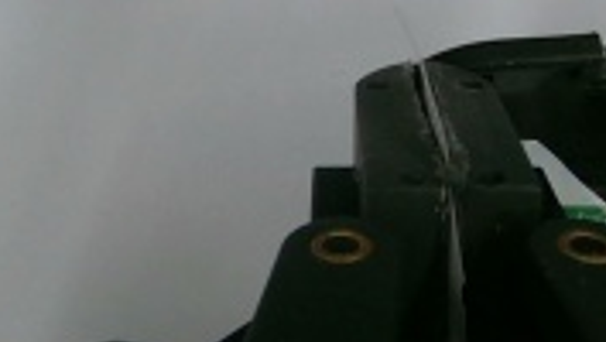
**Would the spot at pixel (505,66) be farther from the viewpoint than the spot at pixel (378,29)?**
No.

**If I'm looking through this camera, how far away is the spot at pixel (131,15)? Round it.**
Approx. 27 centimeters.

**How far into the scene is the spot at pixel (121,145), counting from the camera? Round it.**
Approx. 27 centimeters.

